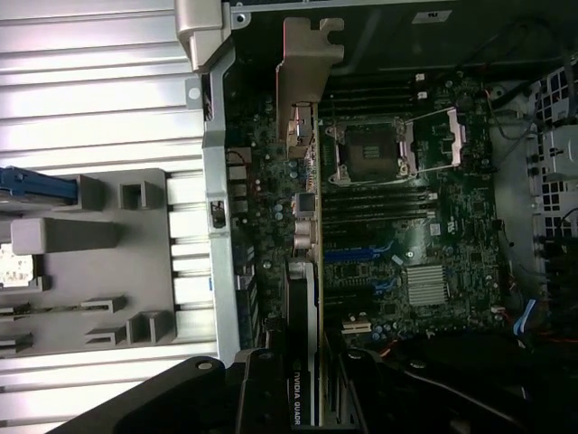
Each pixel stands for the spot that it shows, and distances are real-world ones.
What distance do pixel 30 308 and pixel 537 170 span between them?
2.053ft

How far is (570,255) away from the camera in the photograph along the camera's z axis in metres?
0.346

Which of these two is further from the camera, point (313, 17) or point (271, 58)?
point (271, 58)

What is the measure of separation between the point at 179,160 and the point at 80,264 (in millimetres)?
169

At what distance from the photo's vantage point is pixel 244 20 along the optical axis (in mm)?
265

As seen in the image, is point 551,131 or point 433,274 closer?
point 551,131

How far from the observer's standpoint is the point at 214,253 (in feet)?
0.846

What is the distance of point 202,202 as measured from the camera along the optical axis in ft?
1.400

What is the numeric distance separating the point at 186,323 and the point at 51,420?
0.200 metres

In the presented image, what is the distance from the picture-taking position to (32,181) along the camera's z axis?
0.315 meters

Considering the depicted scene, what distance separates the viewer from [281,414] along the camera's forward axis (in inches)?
2.98

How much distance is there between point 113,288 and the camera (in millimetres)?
419

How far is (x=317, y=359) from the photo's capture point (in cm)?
14.1

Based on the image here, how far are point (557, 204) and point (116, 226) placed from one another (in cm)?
51.4

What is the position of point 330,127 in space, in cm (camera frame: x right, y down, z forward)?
(4.9, -10.8, 41.1)

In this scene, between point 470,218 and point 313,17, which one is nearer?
point 313,17

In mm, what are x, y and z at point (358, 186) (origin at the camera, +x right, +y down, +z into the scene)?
(81, -40, 410)

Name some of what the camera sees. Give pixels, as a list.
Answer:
- bent bracket [302, 81]
